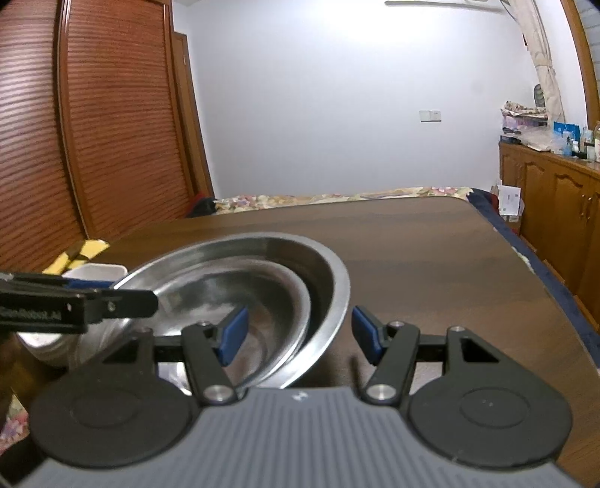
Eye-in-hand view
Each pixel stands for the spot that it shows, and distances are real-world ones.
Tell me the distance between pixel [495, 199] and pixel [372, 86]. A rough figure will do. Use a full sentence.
A straight line from pixel [495, 199] to pixel [372, 86] would be 1.3 m long.
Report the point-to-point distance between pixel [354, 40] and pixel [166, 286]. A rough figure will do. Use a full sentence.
From pixel [354, 40] to pixel [166, 286] it is 2.2 m.
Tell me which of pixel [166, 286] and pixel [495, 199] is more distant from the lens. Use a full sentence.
Of pixel [166, 286] and pixel [495, 199], the one farther from the camera is pixel [495, 199].
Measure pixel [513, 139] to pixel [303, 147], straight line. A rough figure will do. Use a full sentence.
Taking depth into account, pixel [513, 139] and pixel [303, 147] are 1.6 m apart.
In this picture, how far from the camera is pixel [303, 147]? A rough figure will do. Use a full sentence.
The range from the camera to pixel [303, 147] is 2.1 m.
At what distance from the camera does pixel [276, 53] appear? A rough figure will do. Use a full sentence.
Seen from the camera, pixel [276, 53] lies at a depth of 1.8 m.
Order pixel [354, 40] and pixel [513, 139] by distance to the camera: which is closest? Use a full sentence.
The nearer to the camera, of pixel [354, 40] and pixel [513, 139], is pixel [513, 139].
